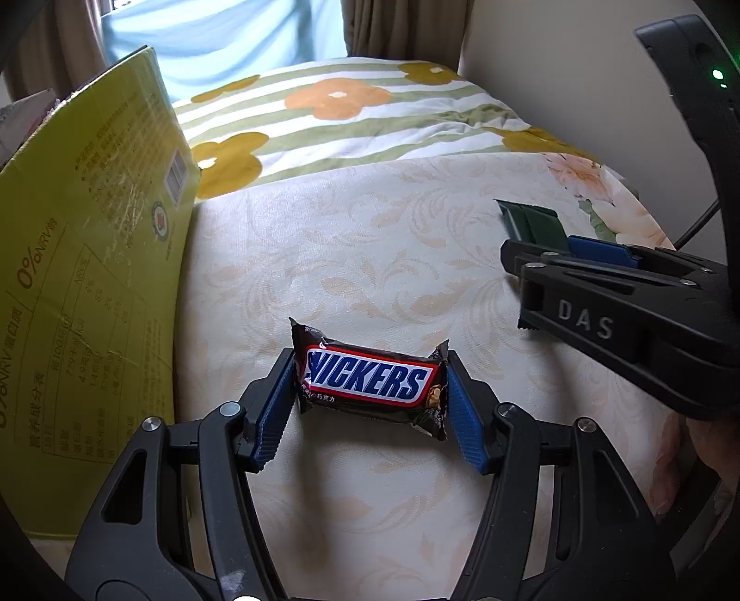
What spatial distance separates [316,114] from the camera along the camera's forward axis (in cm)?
61.0

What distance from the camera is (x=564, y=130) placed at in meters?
0.643

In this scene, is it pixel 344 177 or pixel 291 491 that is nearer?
pixel 291 491

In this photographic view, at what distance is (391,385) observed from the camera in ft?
0.341

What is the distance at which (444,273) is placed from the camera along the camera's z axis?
0.160 m

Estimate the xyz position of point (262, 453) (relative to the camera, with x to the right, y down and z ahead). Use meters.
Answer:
(-0.031, 0.048, 0.066)

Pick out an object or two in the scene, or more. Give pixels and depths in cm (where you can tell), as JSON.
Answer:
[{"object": "bedspread", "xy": [370, 259], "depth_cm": 16.7}, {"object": "yellow box", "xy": [92, 278]}, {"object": "Snickers", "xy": [370, 382], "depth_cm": 10.5}]

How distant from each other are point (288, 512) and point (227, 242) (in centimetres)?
16.5

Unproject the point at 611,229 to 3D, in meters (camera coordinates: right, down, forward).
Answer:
(0.210, -0.048, 0.180)

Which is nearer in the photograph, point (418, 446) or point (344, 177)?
point (418, 446)

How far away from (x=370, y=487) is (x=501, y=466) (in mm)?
66

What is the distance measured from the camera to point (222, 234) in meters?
0.177

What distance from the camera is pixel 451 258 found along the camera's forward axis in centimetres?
16.6

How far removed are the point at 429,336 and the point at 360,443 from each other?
6.1cm

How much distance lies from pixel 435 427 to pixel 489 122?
774 millimetres

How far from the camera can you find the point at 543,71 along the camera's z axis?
0.608m

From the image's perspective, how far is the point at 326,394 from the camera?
0.343ft

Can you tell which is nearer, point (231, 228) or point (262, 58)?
point (231, 228)
